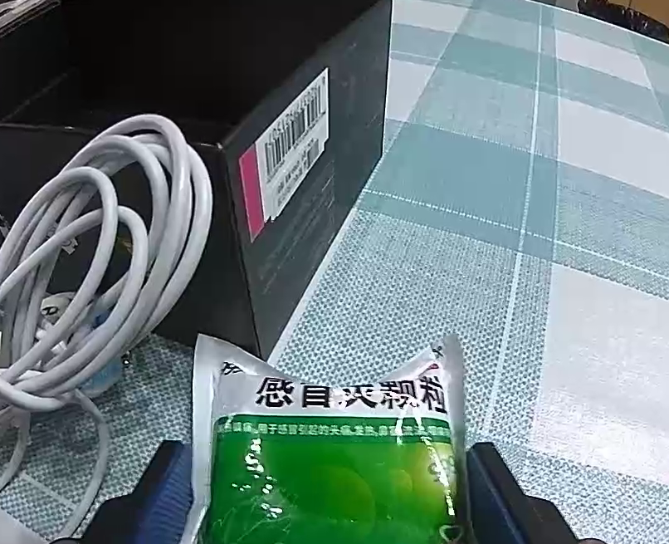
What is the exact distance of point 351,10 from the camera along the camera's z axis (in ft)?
0.56

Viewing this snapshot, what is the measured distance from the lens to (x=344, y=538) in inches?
4.07

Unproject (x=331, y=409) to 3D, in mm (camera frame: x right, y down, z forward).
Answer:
(-1, 33, 119)

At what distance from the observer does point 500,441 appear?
129 mm

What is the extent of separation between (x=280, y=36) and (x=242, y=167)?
114 mm

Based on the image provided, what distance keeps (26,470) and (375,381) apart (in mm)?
106

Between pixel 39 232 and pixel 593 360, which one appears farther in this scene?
pixel 593 360

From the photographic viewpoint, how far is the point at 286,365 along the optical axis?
14.6 cm

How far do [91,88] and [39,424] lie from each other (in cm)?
18.8

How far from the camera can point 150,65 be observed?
220 millimetres

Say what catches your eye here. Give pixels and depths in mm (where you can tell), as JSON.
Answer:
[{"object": "table", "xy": [593, 267], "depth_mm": 175}, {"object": "box", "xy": [235, 62], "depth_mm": 205}, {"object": "cable", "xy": [55, 298]}, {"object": "green sachet", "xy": [329, 482], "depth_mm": 109}]

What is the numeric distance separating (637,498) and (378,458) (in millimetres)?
78

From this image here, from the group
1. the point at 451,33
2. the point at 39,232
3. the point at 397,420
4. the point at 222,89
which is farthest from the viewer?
the point at 451,33

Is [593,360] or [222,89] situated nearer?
[593,360]

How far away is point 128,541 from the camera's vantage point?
73mm

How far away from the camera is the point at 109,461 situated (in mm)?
124

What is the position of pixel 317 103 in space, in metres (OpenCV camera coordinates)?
(-0.004, -0.044, 0.129)

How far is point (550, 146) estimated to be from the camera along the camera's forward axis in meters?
0.23
